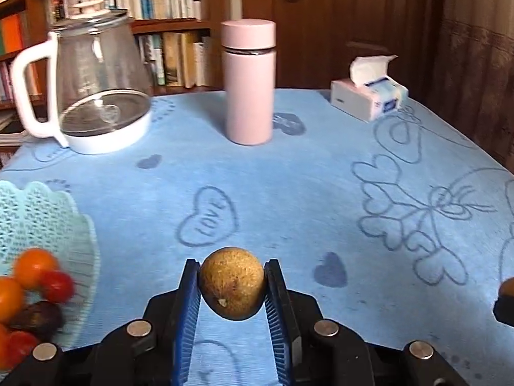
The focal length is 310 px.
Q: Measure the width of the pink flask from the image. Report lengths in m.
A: 0.063
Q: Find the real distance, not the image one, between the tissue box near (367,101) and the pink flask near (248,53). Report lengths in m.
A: 0.233
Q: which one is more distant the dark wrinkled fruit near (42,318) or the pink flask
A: pink flask
